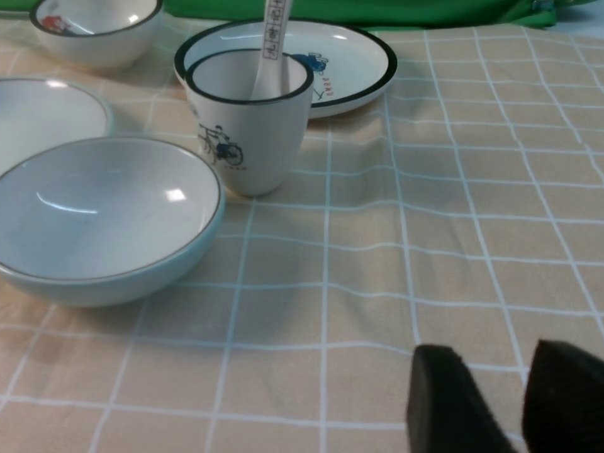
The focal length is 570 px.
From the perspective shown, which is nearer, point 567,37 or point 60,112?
point 60,112

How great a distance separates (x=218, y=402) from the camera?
25.7 centimetres

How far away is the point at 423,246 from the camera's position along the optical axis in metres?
0.344

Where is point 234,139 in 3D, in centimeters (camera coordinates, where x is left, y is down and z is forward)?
(3.9, -5.1, 33.5)

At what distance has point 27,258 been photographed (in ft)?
0.991

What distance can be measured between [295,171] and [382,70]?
14.3cm

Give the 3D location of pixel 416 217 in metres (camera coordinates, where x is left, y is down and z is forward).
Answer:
(-0.072, -0.006, 0.365)

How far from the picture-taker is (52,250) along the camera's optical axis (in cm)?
32.1

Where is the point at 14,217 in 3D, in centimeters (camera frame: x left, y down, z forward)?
(15.8, -0.5, 31.1)

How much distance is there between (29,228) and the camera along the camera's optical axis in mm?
318

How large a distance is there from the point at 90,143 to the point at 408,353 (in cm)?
22.3

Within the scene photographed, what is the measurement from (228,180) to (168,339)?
12.3 cm

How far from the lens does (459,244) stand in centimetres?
34.7

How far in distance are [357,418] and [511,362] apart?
0.084m

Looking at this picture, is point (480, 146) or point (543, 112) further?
point (543, 112)

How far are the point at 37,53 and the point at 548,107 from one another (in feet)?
1.522

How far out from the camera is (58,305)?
300mm

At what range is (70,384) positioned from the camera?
0.862 ft

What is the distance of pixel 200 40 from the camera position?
52.1 cm

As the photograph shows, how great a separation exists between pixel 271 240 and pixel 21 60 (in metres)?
0.347

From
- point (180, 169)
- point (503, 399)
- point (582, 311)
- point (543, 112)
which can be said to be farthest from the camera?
point (543, 112)

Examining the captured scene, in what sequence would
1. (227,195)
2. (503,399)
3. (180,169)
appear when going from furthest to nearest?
(227,195) > (180,169) > (503,399)

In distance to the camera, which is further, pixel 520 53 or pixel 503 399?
pixel 520 53
